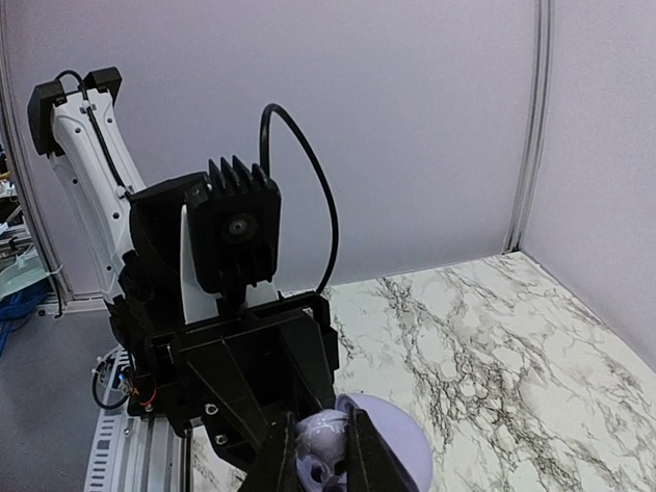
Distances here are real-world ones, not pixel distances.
**Give me the direct distance from the spot at (x=500, y=174) to the spot at (x=604, y=195).**
around 0.248m

**Give me the direct distance from the spot at (x=127, y=449) to the spot at (x=546, y=203).**
around 0.881m

**Give me the direct distance from the spot at (x=410, y=73) to the spot at (x=382, y=166).**
around 0.182m

